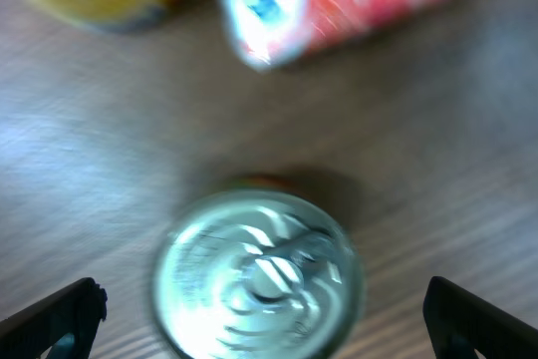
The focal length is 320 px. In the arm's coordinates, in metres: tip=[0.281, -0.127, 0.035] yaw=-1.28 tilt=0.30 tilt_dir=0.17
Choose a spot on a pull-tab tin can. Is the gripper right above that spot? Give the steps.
Pull-tab tin can: at (257, 278)
Where the gripper would land: (258, 265)
Gap right in the image ≈ 0.000 m
Gap up in the image ≈ -0.005 m
Image right, in the arm's axes = (cos(yaw), sin(yaw)) = (cos(-1.28), sin(-1.28)) = (0.287, -0.958)
Image up, in the arm's axes = (-sin(yaw), cos(yaw)) = (0.958, 0.287)
Move = gap right · image right + gap up · image up = 0.000 · (0.287, -0.958) + (-0.005) · (0.958, 0.287) = (-0.005, -0.001) m
Goal = tip + move = (0.281, -0.127) + (-0.005, -0.001) = (0.276, -0.128) m
Distance to move = √((-0.005)² + (-0.001)²) = 0.005 m
Lined up (within 0.02 m)? 0.005 < 0.02, so yes
